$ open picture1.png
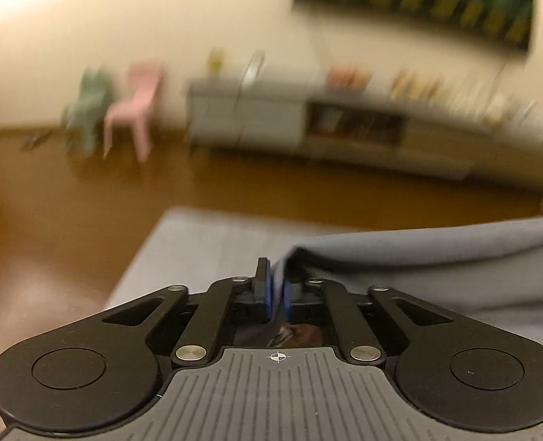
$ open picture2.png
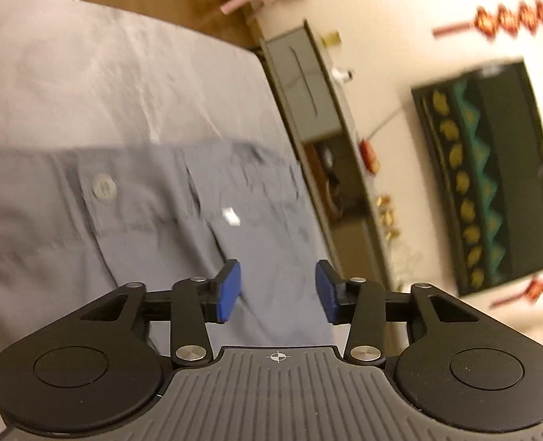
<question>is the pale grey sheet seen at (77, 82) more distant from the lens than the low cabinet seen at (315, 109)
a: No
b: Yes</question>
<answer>a: No</answer>
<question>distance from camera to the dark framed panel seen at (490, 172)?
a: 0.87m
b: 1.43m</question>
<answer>b: 1.43m</answer>
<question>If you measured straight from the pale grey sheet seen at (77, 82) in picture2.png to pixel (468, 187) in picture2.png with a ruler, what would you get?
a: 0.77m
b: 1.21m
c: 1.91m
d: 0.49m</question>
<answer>c: 1.91m</answer>
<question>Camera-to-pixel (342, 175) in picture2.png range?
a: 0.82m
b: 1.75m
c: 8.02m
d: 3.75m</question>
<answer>b: 1.75m</answer>
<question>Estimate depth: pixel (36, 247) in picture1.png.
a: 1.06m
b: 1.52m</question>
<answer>a: 1.06m</answer>
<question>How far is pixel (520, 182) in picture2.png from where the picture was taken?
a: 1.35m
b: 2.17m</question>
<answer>a: 1.35m</answer>
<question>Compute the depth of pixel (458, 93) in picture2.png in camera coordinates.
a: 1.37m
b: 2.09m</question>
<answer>a: 1.37m</answer>
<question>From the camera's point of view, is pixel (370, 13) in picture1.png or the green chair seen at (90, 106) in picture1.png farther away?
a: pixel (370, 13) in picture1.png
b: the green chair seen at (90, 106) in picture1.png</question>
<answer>b: the green chair seen at (90, 106) in picture1.png</answer>
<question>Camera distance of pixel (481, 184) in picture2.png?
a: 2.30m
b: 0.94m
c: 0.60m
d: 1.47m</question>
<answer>d: 1.47m</answer>
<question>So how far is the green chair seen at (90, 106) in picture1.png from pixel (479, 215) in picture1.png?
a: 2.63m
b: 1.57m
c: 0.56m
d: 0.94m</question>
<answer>a: 2.63m</answer>
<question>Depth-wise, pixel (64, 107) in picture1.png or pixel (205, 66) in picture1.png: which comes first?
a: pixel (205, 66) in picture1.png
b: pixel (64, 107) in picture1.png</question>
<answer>a: pixel (205, 66) in picture1.png</answer>
